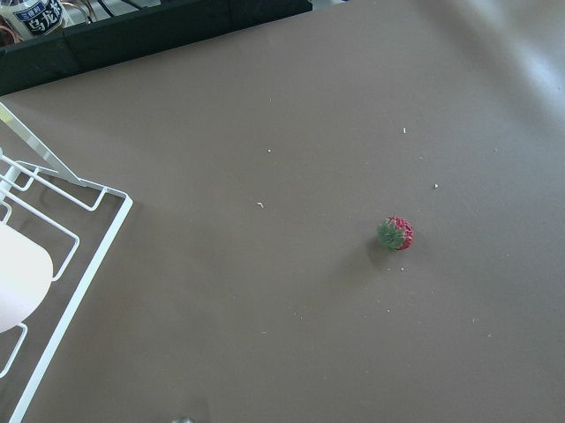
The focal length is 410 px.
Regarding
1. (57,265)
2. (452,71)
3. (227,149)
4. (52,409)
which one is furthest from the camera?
(452,71)

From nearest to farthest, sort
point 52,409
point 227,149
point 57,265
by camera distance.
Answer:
point 52,409
point 57,265
point 227,149

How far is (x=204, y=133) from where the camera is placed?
444mm

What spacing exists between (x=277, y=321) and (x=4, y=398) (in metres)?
0.236

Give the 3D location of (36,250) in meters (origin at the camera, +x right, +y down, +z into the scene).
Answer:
(-0.177, 0.027, 0.294)

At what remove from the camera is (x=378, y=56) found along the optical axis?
0.482 metres

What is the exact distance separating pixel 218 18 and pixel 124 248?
0.291 meters

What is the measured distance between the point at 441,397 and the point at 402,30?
0.408 meters

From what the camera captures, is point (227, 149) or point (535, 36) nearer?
point (227, 149)

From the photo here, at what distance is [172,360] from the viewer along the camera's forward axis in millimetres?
351

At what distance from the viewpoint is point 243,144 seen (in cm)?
43.7

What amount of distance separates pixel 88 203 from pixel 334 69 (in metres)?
0.306

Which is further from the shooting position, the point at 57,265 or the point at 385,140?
the point at 385,140

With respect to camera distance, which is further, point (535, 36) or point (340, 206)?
point (535, 36)

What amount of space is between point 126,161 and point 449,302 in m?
0.347

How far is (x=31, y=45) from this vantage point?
1.433ft

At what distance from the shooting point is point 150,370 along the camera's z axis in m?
0.348

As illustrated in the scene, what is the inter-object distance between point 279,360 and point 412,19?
0.429 metres

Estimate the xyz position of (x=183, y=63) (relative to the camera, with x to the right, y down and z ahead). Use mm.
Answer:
(-118, -178, 484)

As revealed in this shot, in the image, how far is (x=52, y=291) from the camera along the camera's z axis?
14.80 inches

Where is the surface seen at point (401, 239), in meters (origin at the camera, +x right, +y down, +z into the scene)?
(0.104, 0.022, 0.362)

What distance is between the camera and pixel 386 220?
14.72 inches

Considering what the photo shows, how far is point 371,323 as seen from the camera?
361 mm
